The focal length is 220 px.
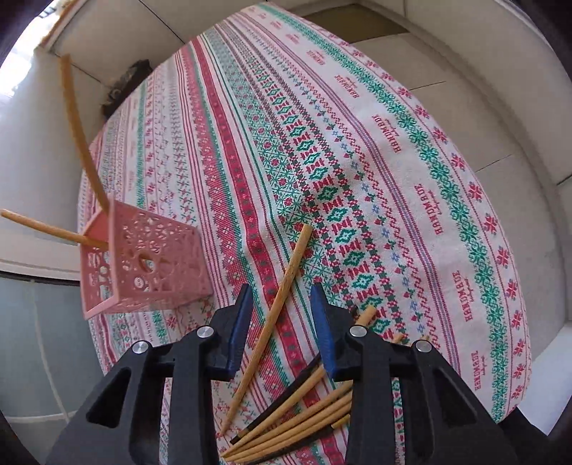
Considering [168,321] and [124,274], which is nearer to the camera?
[124,274]

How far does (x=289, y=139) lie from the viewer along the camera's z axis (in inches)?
7.19

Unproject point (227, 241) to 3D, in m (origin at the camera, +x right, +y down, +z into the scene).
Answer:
(-0.048, 0.005, 0.187)

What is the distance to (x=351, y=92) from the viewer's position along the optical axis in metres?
0.17

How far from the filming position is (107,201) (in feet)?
0.39

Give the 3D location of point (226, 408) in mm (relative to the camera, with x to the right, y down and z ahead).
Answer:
(-54, 166, 160)

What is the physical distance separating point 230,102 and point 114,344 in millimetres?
381

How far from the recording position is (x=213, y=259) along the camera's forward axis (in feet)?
0.62

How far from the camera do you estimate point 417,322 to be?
0.12 m

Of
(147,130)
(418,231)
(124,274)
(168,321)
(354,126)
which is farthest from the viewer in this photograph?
(147,130)

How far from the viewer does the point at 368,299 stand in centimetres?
13.9

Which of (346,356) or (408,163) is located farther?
(408,163)

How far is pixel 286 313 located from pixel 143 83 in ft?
1.78

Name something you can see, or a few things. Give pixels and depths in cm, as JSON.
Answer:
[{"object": "wooden chopstick", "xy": [297, 258], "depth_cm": 15.9}, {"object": "pink basket", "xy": [150, 261], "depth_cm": 13.9}, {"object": "striped tablecloth", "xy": [393, 179], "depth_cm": 14.4}]

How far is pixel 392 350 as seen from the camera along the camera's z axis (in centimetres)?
6.9

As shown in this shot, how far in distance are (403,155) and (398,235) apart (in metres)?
0.06

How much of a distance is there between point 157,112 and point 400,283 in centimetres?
40.0

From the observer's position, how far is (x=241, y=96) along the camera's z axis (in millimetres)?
217
